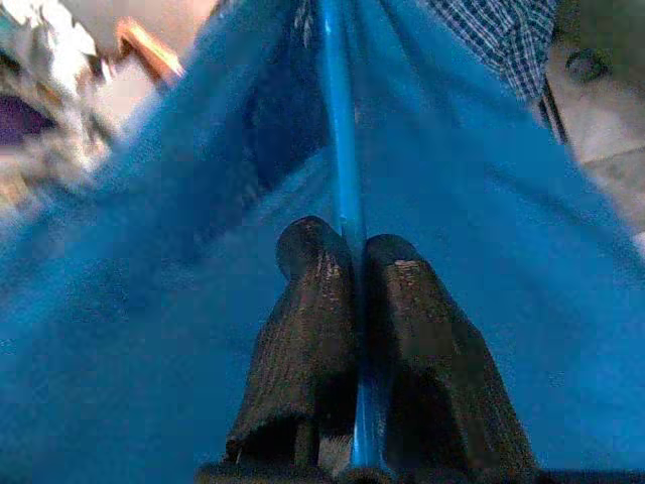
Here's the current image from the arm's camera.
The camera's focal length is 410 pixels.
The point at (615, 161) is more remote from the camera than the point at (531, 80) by thirty-five centimetres.
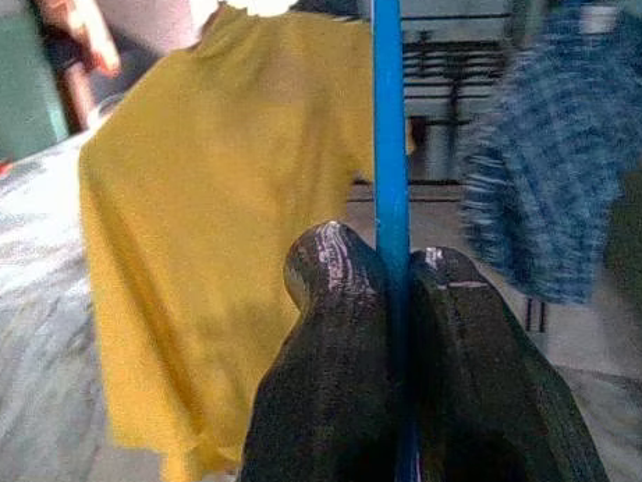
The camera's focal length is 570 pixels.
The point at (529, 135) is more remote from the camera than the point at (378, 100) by thirty-nine centimetres.
